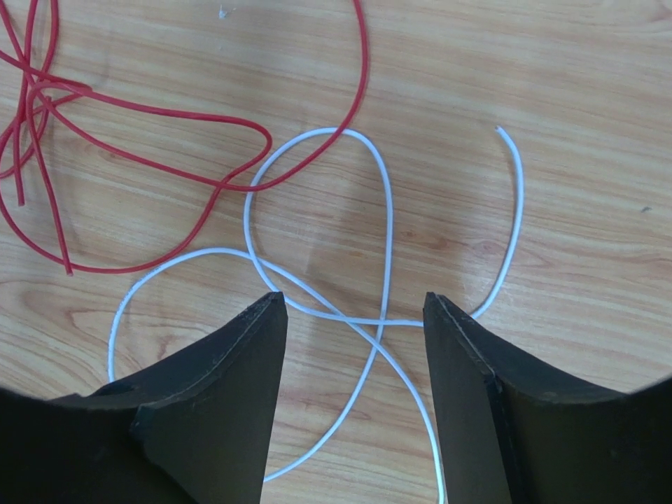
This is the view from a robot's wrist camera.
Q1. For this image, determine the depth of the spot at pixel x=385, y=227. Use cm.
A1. approx. 16.6 centimetres

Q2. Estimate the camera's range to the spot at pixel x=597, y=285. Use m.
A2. approx. 0.161 metres

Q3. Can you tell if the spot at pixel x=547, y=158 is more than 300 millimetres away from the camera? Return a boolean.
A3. false

